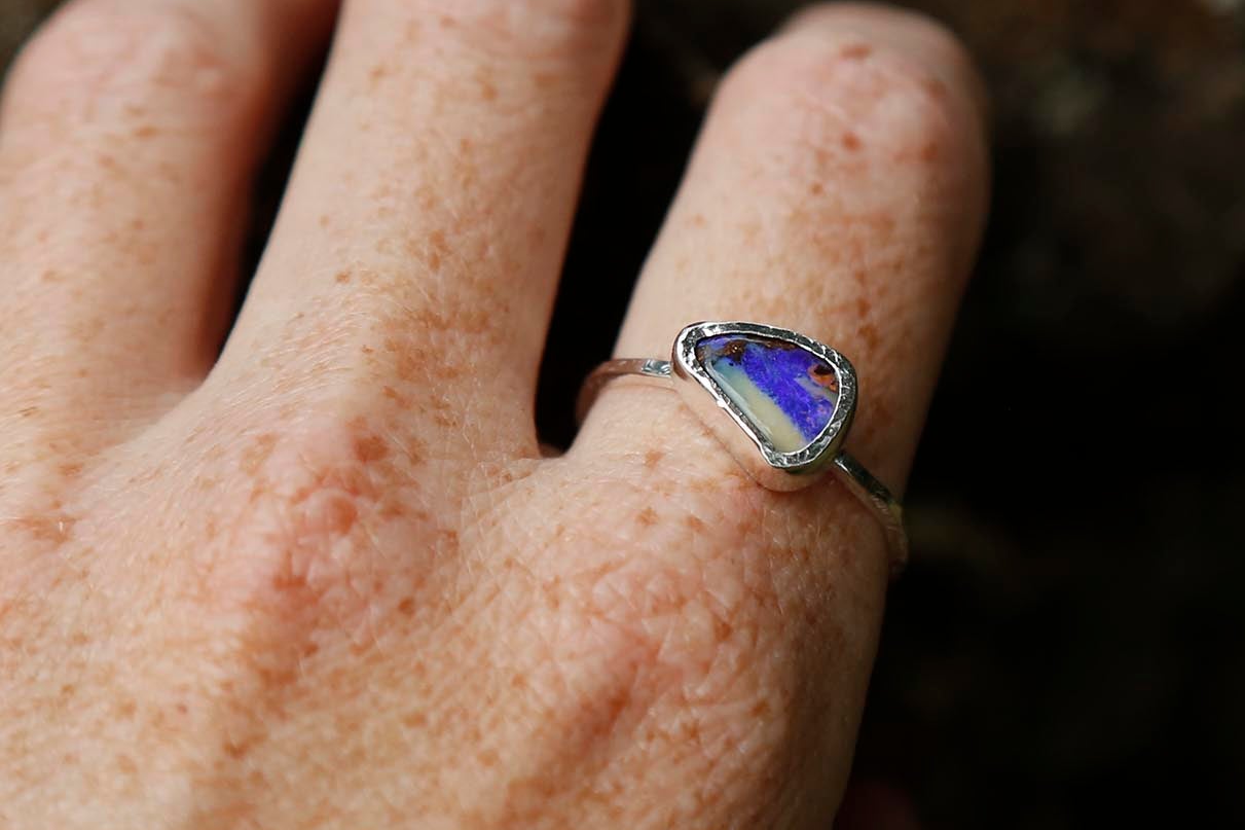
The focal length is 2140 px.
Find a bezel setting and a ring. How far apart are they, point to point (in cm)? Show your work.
Bezel setting: at (743, 423), depth ≈ 12.6 cm
Ring: at (769, 408), depth ≈ 12.7 cm
Gap across the image ≈ 0.2 cm
Depth gap = 12.7 − 12.6 = 0.1 cm
Straight-line distance = √(gap across the image² + depth gap²) = √(0.2² + 0.1²) = 0.2 cm
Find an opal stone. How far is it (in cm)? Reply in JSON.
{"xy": [774, 386], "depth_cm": 12.7}
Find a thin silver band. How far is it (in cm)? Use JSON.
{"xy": [839, 465], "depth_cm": 12.8}
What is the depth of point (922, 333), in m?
0.139
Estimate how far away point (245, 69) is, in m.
0.146
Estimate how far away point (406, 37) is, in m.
0.140
